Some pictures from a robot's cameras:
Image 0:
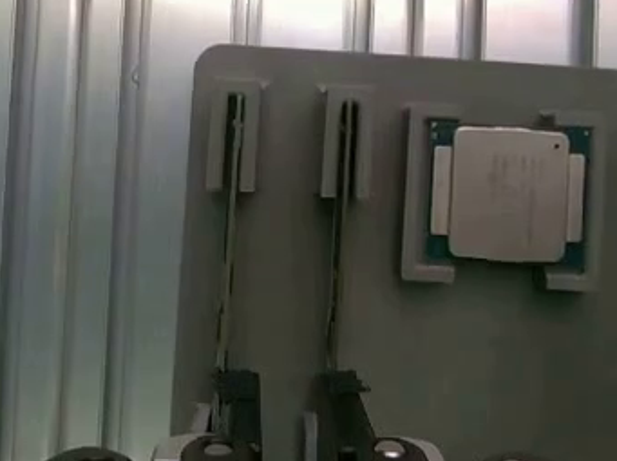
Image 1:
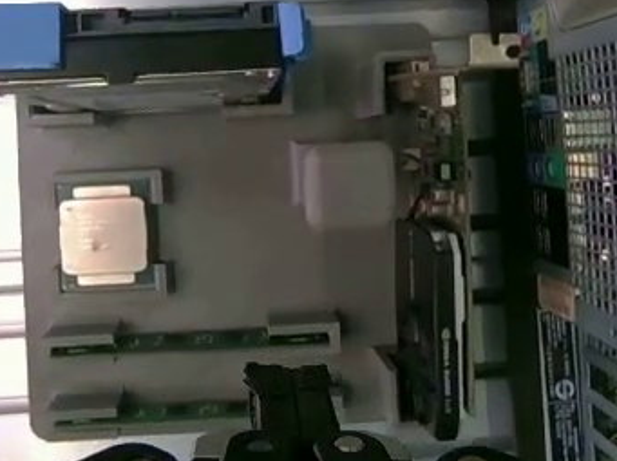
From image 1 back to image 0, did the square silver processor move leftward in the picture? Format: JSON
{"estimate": "no"}
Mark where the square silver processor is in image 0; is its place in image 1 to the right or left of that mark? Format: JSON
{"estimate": "left"}
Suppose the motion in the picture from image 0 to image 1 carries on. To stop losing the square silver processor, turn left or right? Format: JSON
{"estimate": "left"}
